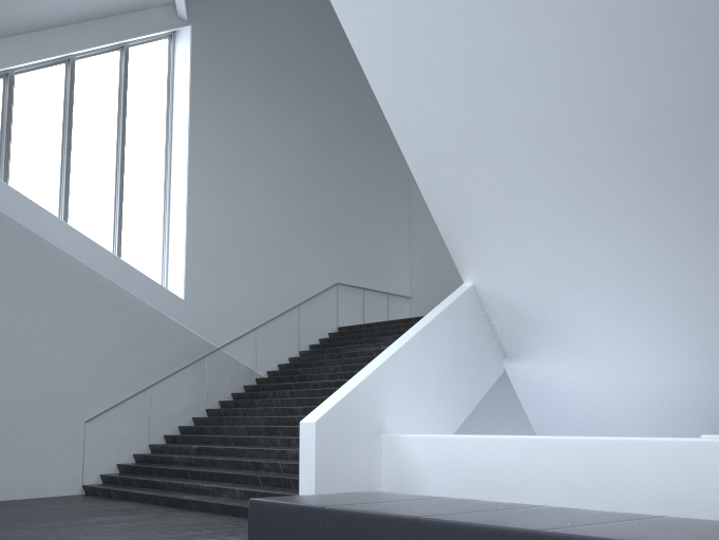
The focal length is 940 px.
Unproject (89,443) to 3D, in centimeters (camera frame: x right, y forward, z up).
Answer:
(-483, 1676, -310)

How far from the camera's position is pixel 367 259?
24513 mm

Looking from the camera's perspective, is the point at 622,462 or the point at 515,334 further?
the point at 515,334

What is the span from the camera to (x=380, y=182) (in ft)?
83.2

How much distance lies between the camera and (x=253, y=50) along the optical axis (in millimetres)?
21538

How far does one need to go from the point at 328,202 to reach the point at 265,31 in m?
4.38

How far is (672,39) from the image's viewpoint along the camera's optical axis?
970 cm

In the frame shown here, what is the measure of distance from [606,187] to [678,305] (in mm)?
2245

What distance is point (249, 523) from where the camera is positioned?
852cm

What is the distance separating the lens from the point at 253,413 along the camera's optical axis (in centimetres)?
1782

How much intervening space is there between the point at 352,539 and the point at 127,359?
11156 mm

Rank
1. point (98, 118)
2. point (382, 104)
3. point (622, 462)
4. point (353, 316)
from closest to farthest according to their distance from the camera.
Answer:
point (622, 462)
point (382, 104)
point (98, 118)
point (353, 316)

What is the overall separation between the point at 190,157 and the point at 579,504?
12025 millimetres

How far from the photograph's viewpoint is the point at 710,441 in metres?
9.16

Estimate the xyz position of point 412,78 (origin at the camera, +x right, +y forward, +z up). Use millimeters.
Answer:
(747, 13254, 2701)

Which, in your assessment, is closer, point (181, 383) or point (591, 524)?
point (591, 524)

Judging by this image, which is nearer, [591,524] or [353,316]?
[591,524]

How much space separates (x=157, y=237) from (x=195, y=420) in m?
3.84

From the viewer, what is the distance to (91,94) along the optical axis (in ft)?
60.2

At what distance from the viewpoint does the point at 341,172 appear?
23.9m

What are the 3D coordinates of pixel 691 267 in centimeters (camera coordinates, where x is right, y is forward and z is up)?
(439, 1235, 3)

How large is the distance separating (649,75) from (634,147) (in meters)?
1.24

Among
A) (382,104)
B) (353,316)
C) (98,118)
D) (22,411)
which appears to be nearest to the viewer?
(382,104)
